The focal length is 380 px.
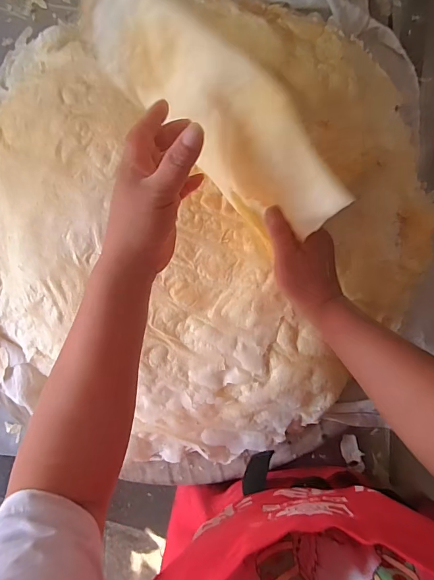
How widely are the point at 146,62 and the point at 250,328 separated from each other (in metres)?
0.33

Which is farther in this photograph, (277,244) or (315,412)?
(315,412)

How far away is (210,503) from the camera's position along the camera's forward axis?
509mm

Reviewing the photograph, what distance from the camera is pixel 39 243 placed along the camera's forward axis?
54.0 cm

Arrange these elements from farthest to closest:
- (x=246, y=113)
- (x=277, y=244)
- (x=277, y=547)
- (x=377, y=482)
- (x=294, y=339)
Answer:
(x=377, y=482) → (x=294, y=339) → (x=277, y=244) → (x=246, y=113) → (x=277, y=547)

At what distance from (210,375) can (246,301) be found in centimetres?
10.9

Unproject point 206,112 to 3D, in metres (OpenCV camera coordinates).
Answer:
(-0.012, -0.182, 0.390)

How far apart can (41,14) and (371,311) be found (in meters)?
0.72

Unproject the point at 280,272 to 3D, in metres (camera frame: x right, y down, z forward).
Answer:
(0.066, -0.019, 0.409)

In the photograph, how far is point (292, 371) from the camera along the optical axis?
494 millimetres

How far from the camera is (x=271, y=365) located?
498 mm

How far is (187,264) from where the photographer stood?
20.35 inches

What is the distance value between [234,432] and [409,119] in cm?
50.5

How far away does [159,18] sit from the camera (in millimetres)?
342

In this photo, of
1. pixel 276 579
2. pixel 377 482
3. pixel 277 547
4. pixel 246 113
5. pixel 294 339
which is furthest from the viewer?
pixel 377 482

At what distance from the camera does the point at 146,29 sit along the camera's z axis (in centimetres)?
35.6

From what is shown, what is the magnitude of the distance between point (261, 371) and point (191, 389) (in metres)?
0.10

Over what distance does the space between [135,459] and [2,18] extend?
0.77 metres

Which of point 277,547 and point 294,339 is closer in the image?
point 277,547

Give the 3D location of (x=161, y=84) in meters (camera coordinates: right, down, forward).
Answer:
(-0.062, -0.223, 0.411)

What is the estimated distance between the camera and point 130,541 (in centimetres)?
138.7

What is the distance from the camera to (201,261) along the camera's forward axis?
515 mm

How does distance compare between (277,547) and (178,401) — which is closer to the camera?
(277,547)
